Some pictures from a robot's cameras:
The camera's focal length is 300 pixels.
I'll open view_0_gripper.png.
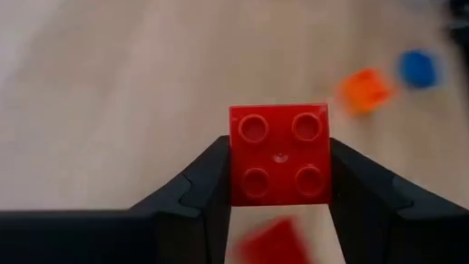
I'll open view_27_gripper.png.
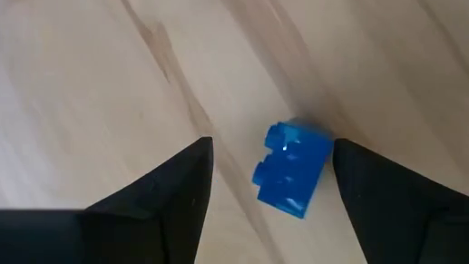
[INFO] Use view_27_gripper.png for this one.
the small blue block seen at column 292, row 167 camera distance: 11.7 centimetres
